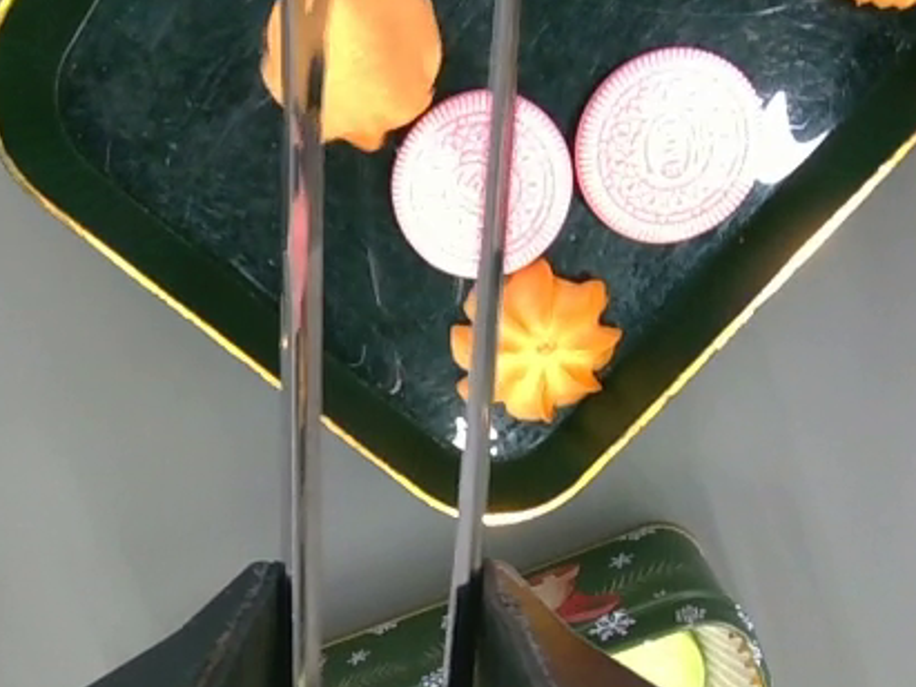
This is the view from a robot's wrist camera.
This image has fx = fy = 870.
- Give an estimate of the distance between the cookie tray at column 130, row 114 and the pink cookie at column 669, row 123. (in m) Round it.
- 0.14 m.
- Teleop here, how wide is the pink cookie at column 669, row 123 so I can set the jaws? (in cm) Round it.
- 4 cm.
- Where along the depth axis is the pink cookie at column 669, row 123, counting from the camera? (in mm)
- 207 mm.
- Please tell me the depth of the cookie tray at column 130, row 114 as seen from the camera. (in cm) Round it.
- 22 cm.
